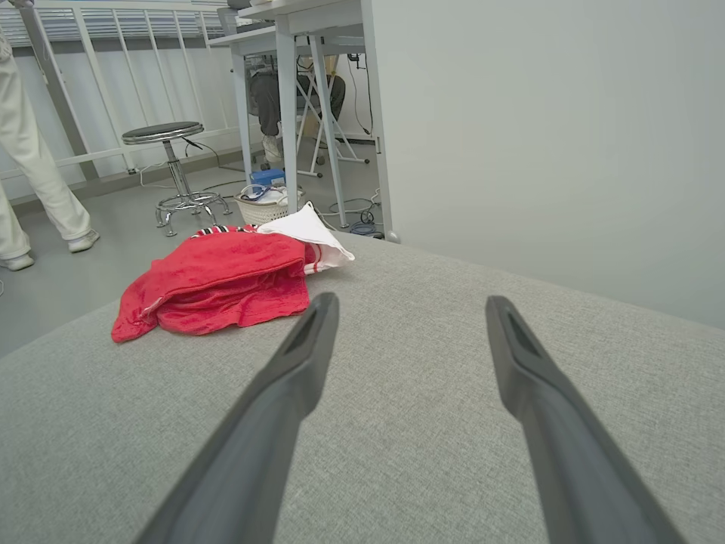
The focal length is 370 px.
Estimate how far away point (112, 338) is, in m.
0.374
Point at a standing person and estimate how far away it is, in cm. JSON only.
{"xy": [9, 111], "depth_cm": 138.2}
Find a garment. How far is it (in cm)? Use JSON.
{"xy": [217, 284], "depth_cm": 37.2}
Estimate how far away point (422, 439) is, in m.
0.232
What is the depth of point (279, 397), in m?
0.075
